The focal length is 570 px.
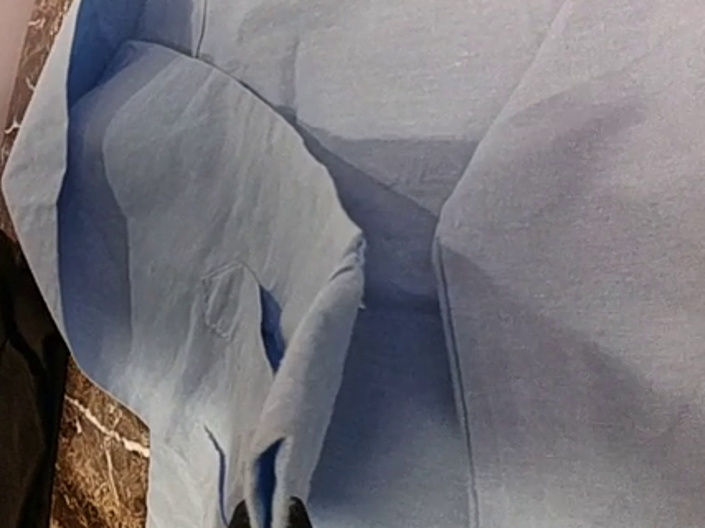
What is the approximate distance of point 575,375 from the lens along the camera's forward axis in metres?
0.125

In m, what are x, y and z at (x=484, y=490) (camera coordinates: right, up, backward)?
(0.036, -0.059, -0.137)

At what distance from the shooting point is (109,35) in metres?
0.270

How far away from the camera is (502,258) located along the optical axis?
0.141m

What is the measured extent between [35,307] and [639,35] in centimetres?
36.9

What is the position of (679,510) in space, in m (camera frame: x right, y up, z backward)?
(0.074, -0.054, -0.104)

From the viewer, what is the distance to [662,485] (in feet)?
0.354

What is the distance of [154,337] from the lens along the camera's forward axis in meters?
0.233

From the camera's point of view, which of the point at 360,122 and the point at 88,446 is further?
the point at 88,446

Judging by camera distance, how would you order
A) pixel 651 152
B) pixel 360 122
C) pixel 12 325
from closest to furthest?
pixel 651 152 < pixel 360 122 < pixel 12 325

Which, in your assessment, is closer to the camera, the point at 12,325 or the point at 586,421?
the point at 586,421

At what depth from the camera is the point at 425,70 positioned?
0.160 m

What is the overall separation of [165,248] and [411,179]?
0.397 ft

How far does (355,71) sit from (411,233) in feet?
0.193

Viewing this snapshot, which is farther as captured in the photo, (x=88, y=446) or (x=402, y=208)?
(x=88, y=446)

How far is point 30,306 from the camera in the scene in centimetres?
34.1

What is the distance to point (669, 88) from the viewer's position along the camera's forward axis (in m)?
0.112

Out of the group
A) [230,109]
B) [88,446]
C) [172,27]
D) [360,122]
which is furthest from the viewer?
[88,446]

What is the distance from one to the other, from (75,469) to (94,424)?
50mm

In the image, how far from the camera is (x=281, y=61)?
0.665ft

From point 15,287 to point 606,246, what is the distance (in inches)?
15.05

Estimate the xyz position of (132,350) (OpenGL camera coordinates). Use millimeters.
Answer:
(-98, -40, -240)

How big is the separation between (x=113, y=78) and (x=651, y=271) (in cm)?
26.3
